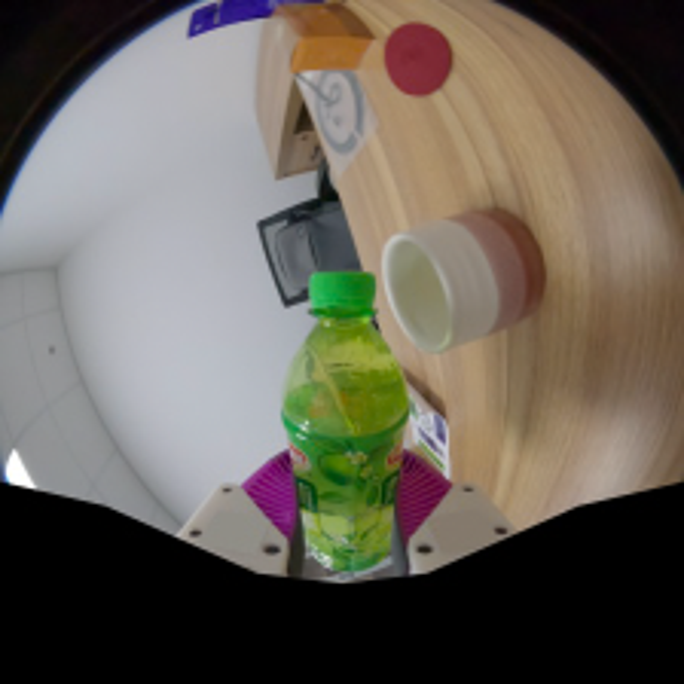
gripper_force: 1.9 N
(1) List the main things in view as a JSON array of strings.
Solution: ["green plastic bottle", "white and pink cup", "red round disc", "wooden table", "sheet with a grey drawing", "dark-framed object", "gripper fingers"]
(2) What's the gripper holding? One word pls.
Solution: Bottle
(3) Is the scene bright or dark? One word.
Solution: Bright
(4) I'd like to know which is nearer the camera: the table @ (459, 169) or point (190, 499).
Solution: When the table @ (459, 169) and point (190, 499) are compared by distance to the camera, the closer is the table @ (459, 169).
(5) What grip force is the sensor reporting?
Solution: The gripper force sensor reads 1.9 N.
